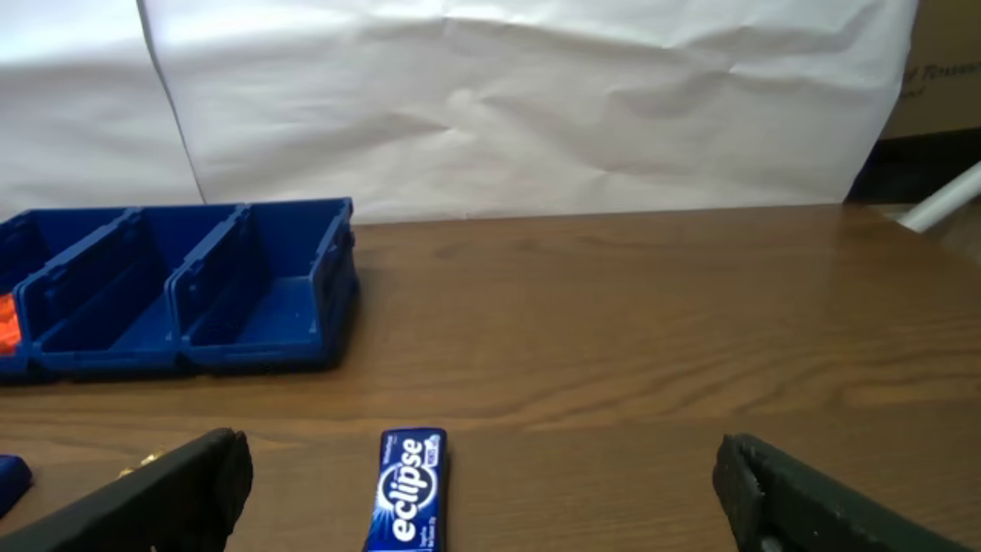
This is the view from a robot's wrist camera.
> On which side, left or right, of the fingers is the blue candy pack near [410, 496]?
Left
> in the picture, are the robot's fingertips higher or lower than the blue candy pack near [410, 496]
Higher
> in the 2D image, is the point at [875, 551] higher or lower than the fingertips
Lower
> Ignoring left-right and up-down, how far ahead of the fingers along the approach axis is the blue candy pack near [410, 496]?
About 10.1 cm
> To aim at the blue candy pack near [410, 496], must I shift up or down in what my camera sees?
Down
